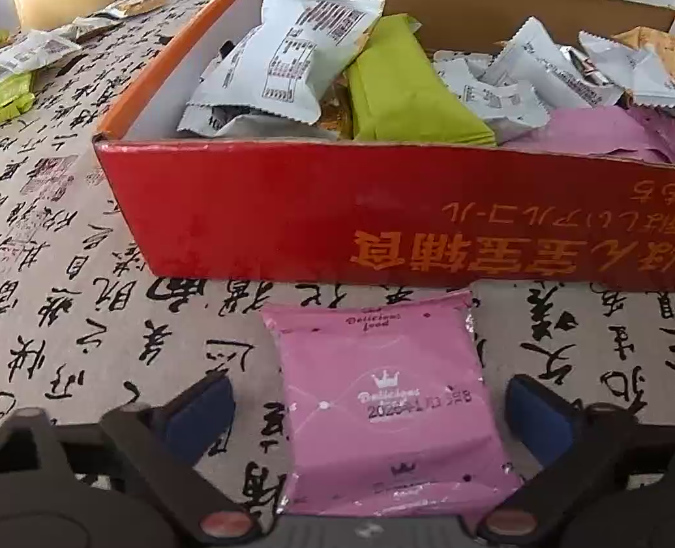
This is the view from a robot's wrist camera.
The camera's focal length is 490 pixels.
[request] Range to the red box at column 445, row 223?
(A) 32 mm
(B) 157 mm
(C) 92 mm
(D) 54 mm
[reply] (B)
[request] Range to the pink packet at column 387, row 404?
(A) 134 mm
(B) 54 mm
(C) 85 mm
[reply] (A)
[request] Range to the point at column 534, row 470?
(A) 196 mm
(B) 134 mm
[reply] (B)
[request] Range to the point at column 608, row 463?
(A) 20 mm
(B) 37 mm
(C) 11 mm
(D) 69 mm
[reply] (D)
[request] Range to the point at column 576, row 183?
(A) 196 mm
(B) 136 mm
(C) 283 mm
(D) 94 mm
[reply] (B)
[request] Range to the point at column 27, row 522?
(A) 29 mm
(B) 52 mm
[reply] (B)
